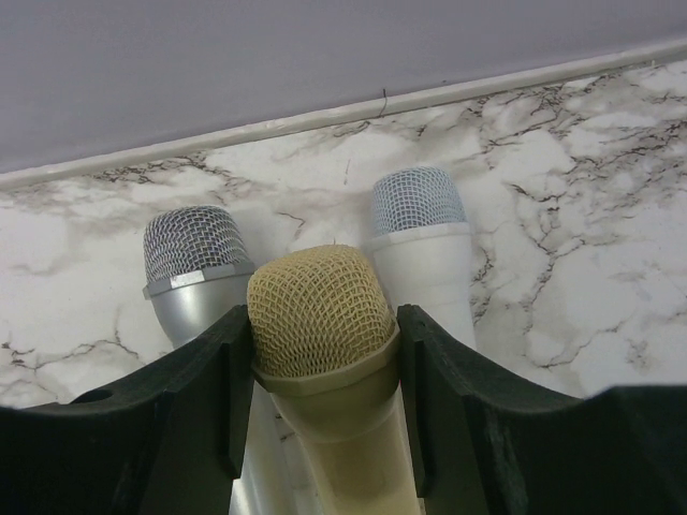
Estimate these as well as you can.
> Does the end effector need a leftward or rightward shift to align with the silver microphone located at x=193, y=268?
Left
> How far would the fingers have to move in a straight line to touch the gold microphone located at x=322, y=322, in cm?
Around 3.1cm
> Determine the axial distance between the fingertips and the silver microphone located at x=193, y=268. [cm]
Around 2.7cm
